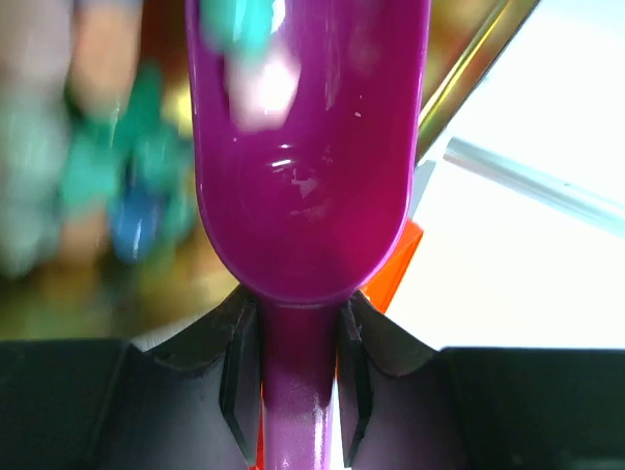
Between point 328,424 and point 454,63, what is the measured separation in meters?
0.147

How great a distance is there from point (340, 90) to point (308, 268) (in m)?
0.053

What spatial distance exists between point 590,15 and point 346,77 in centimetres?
44.0

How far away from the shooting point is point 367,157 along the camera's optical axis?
122 millimetres

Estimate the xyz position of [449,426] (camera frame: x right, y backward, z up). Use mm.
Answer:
(12, -37, -17)

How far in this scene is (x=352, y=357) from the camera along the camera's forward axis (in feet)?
0.253

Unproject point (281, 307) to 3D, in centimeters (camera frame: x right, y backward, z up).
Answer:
(-0.8, -10.9, -1.9)

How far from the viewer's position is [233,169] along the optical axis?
12.0 centimetres

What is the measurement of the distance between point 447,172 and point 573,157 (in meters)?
0.156

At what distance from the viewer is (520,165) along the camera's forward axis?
337 mm

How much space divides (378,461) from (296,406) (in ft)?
0.181

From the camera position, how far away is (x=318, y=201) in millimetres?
128

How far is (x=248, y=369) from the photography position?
8.7 cm

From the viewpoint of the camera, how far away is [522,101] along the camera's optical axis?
481 mm

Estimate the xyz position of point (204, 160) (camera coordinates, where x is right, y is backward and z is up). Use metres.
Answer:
(-0.030, -0.111, 0.021)

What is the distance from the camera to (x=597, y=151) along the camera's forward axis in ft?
1.509

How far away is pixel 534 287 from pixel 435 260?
0.480 ft

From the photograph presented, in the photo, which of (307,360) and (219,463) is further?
(307,360)

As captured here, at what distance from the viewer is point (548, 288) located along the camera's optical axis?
57.1 centimetres

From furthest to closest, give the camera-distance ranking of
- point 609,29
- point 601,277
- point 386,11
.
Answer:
point 601,277 > point 609,29 > point 386,11

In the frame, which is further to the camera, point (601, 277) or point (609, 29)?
point (601, 277)

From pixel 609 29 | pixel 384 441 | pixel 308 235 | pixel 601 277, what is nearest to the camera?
pixel 384 441

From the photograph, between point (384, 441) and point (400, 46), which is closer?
point (384, 441)
